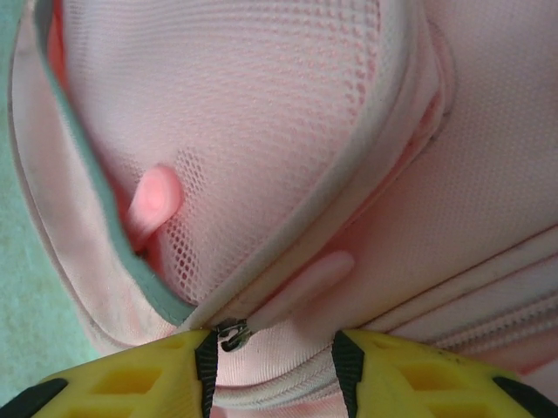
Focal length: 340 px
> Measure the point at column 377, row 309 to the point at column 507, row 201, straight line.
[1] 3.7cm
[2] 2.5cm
1
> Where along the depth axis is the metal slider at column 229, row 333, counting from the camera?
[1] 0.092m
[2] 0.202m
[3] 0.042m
1
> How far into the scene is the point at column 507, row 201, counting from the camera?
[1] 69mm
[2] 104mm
1
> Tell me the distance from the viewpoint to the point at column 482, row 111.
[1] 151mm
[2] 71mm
2
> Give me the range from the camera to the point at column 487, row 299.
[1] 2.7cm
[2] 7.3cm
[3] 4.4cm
2
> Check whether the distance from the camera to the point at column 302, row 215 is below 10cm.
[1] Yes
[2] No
1
